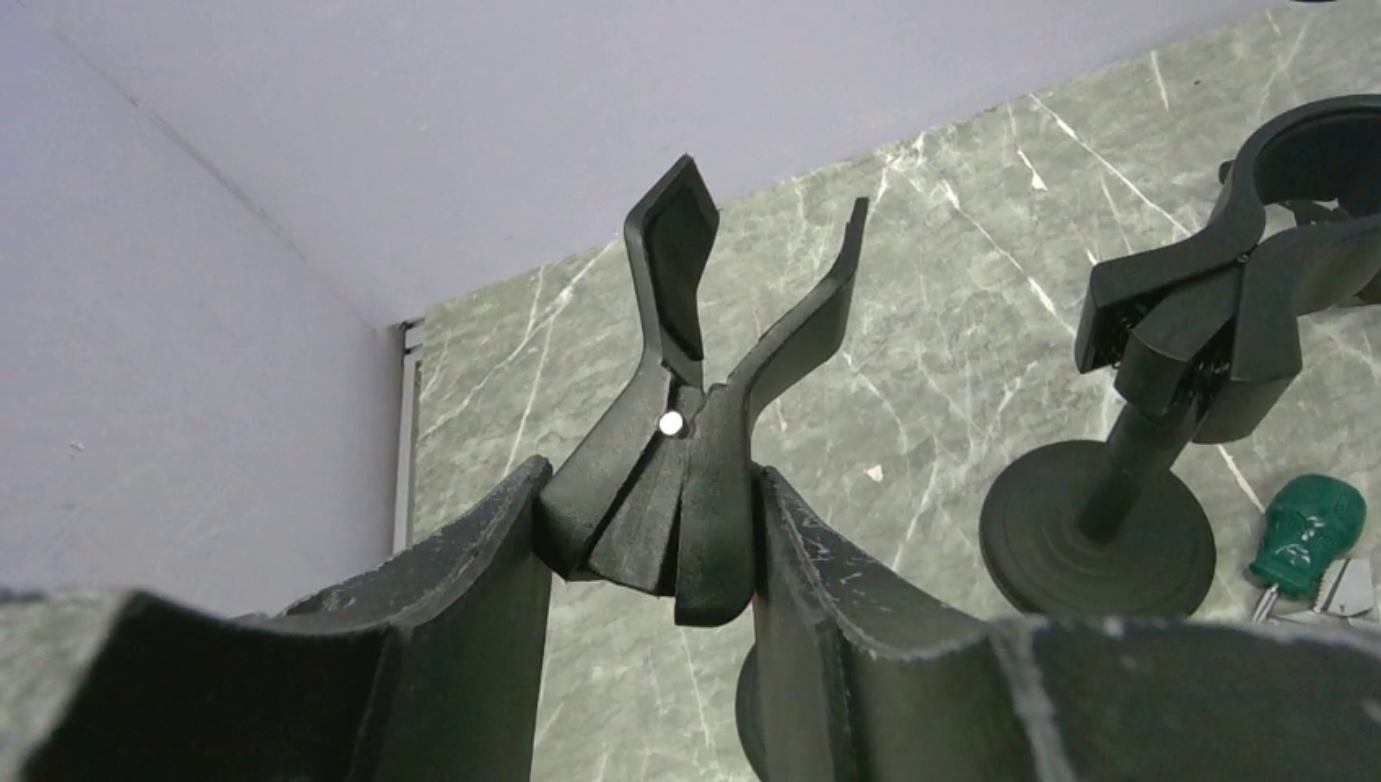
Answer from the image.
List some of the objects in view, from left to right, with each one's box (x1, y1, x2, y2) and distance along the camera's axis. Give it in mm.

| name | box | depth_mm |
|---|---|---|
| black plastic stand | [980, 96, 1381, 617] | 180 |
| green screwdriver | [1247, 474, 1366, 622] | 326 |

